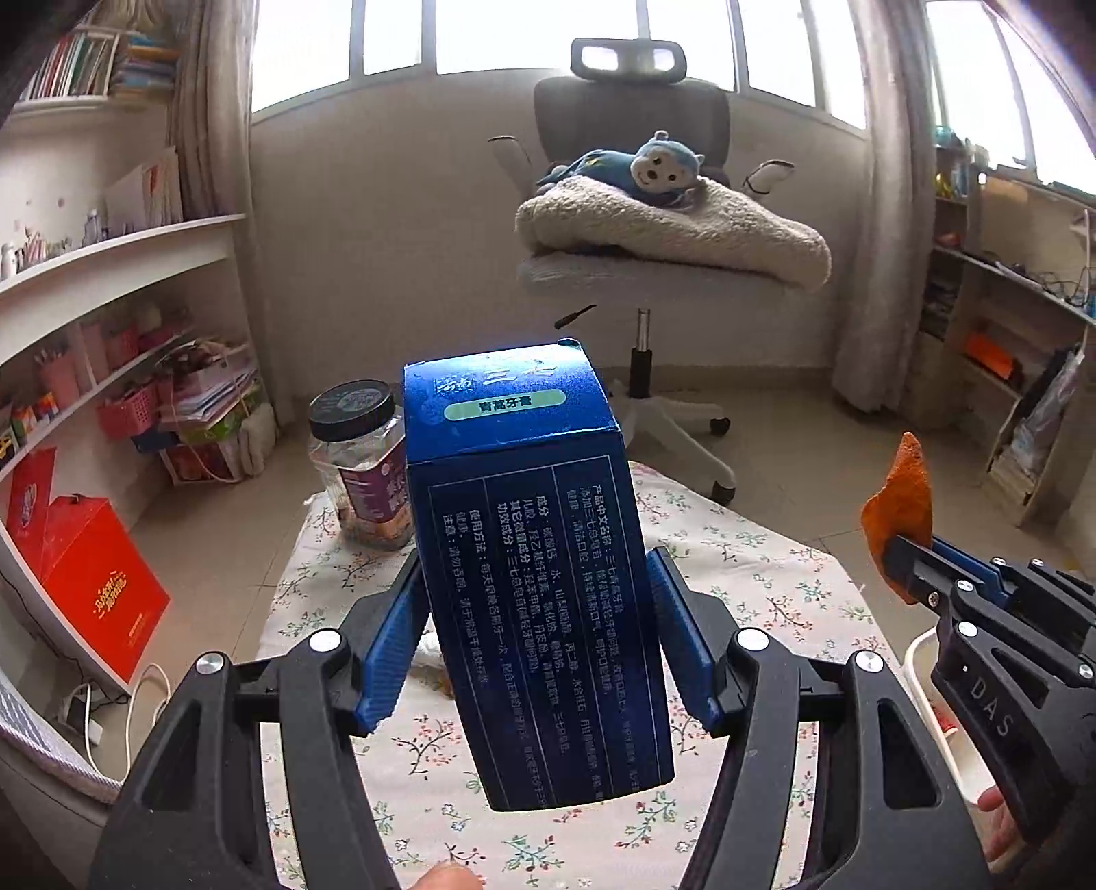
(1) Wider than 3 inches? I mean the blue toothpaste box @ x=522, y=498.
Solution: No.
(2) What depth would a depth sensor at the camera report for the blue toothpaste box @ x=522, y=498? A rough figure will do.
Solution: 4 inches.
